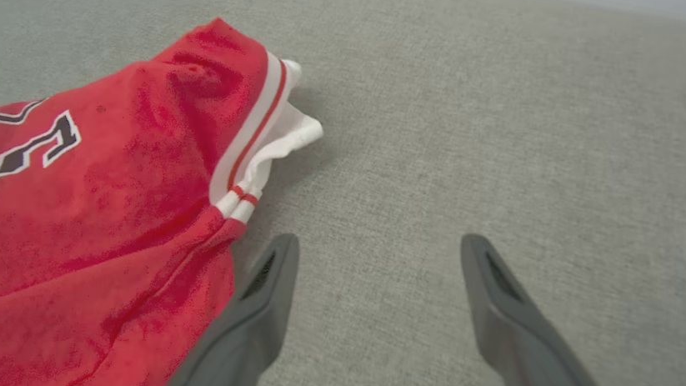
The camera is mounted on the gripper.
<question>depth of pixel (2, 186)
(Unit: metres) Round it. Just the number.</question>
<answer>0.16</answer>
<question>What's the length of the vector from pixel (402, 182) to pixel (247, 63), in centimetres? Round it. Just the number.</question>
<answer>9</answer>
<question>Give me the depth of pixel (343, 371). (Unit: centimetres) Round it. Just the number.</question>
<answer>16</answer>
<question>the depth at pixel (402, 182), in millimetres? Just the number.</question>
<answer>211</answer>
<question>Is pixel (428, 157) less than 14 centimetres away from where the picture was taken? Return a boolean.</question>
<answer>false</answer>
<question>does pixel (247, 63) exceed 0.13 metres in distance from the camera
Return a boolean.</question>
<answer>true</answer>
